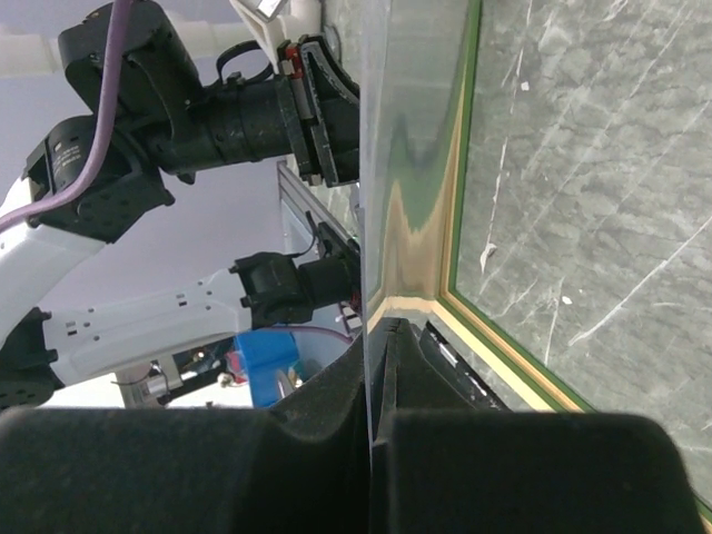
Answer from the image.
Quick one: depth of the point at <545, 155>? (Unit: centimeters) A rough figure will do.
That's 30 centimeters.
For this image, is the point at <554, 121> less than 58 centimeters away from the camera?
yes
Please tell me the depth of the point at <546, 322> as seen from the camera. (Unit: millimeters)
About 334 millimeters.
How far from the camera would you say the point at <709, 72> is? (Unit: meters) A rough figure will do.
0.20 meters from the camera.
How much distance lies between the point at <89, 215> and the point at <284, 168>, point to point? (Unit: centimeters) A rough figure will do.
About 49 centimeters, straight-line.
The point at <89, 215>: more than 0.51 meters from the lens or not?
no
